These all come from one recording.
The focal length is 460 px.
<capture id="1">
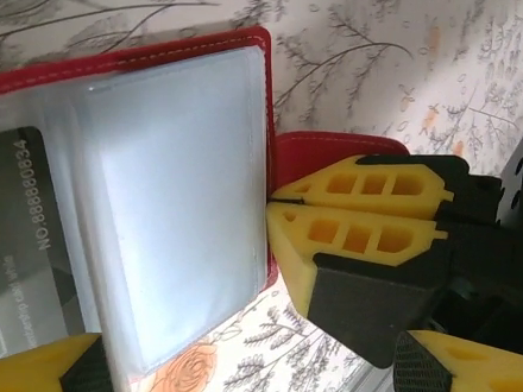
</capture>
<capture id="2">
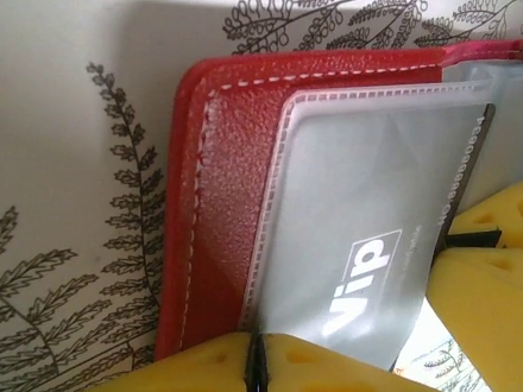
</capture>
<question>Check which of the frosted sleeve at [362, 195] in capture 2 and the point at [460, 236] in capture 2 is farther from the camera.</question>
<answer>the point at [460, 236] in capture 2</answer>
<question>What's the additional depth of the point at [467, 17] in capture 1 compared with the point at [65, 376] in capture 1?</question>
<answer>210 mm</answer>
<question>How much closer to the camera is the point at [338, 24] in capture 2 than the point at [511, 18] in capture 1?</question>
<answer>263 mm</answer>
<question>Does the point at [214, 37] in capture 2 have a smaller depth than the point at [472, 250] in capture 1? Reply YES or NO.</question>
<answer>YES</answer>
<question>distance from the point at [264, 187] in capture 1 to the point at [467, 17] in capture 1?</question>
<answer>199 mm</answer>
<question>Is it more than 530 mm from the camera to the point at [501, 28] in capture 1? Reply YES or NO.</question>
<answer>NO</answer>
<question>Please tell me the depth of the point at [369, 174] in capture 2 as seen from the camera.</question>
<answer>89 mm</answer>
